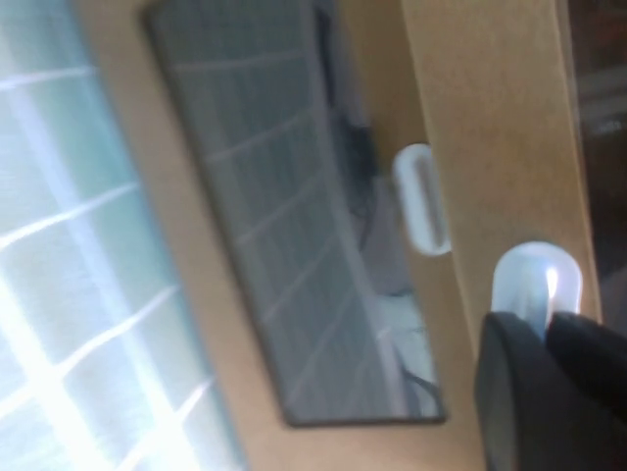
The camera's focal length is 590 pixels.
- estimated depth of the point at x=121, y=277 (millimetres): 248
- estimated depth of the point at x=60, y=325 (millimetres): 220
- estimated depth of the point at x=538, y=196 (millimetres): 118
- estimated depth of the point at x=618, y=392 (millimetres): 90
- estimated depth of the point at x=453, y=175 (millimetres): 125
